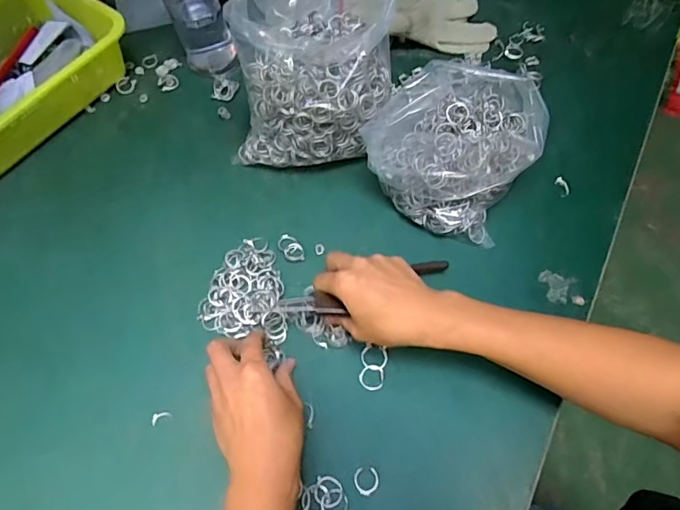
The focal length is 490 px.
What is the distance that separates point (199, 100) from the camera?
61.0 centimetres

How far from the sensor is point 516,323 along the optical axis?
0.358 m

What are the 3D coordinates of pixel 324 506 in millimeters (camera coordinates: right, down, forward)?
(-12, 197, 389)

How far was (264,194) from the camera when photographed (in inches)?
21.27

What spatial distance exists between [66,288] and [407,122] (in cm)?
37.4

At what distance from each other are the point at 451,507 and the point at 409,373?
0.356 ft

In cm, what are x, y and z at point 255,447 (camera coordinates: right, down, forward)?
(-5.9, 13.6, 35.5)

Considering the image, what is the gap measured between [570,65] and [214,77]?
439 millimetres

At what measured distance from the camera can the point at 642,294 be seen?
51.56 inches

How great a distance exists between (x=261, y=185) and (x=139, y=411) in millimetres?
252

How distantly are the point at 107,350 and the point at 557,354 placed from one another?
39.8 centimetres

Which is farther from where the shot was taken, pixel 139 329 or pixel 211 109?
pixel 211 109

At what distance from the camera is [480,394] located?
1.350 ft

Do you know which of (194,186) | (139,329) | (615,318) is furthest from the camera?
(615,318)

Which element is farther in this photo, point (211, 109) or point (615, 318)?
point (615, 318)

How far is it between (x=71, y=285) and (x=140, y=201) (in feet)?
0.356

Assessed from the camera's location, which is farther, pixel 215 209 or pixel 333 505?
pixel 215 209

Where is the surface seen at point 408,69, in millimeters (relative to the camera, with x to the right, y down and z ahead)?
(86, -231, 608)

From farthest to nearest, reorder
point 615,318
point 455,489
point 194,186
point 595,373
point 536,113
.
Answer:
1. point 615,318
2. point 194,186
3. point 536,113
4. point 455,489
5. point 595,373

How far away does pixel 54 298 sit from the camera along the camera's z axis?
508 millimetres

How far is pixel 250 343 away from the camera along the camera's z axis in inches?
15.75

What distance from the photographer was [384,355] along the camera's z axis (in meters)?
0.441

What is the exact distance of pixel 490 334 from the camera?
35.7 cm
